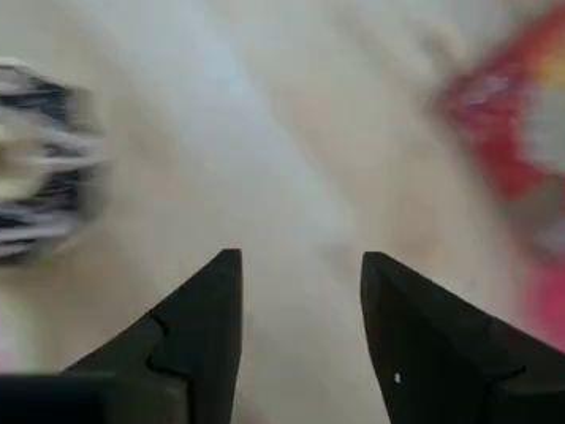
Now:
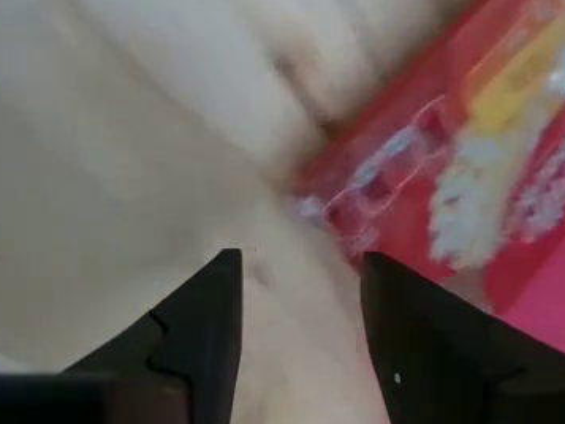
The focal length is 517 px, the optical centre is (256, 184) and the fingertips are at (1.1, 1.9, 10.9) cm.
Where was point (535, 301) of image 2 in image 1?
out of view
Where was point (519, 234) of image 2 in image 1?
out of view
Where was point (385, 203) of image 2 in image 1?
[492, 117]
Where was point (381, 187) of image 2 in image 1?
[489, 107]
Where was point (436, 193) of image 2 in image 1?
[528, 118]
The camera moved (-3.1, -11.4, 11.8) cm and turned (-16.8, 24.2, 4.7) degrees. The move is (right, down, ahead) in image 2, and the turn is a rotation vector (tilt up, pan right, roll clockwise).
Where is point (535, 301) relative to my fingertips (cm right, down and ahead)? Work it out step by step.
Match in image 1: out of view, so can't triangulate
Depth by eye: about 17.8 cm
Right of the camera = (x - centre x) * depth / focal length = (535 - 256) * 17.8 / 517 = 9.6 cm
Down from the camera = (y - centre y) * depth / focal length = (301 - 184) * 17.8 / 517 = 4.0 cm
Offset = (right, down, depth) - fingertips = (9.6, 4.0, 17.8) - (1.1, 1.9, 10.9) = (8.5, 2.1, 6.9) cm
Would closing now pinch that exact spot? no
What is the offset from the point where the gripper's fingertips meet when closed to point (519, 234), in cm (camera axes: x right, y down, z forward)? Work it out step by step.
Match in image 1: out of view, so can't triangulate
Depth by eye: about 16.5 cm
Right of the camera = (x - centre x) * depth / focal length = (519 - 256) * 16.5 / 517 = 8.4 cm
Down from the camera = (y - centre y) * depth / focal length = (234 - 184) * 16.5 / 517 = 1.6 cm
Offset = (right, down, depth) - fingertips = (8.4, 1.6, 16.5) - (1.1, 1.9, 10.9) = (7.3, -0.3, 5.6) cm
Would closing now pinch that exact spot? no
